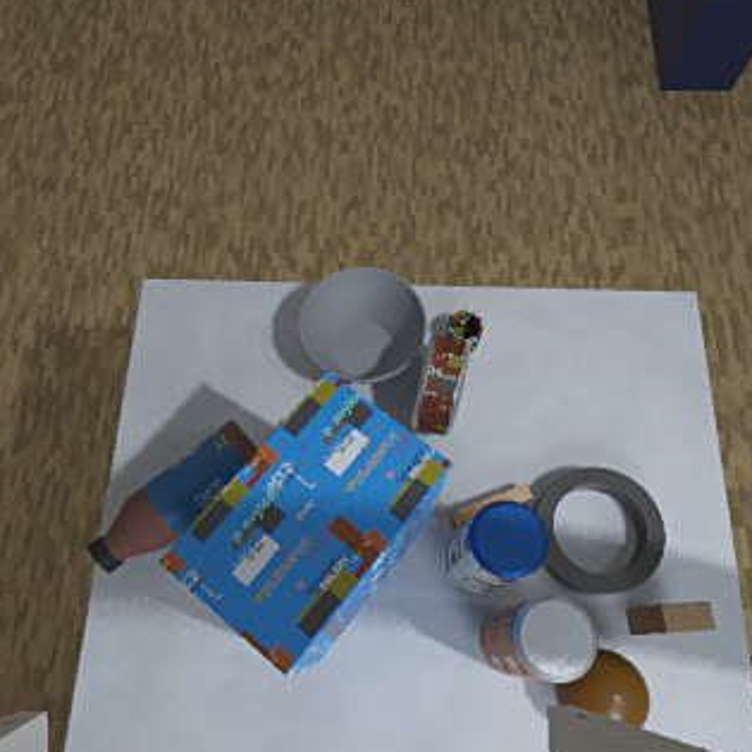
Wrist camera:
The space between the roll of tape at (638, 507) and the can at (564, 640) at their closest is 37 millimetres.
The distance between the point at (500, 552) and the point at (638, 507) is 186 millimetres.
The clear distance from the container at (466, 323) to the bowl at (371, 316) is 30 millimetres.
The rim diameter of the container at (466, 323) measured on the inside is 27 millimetres.
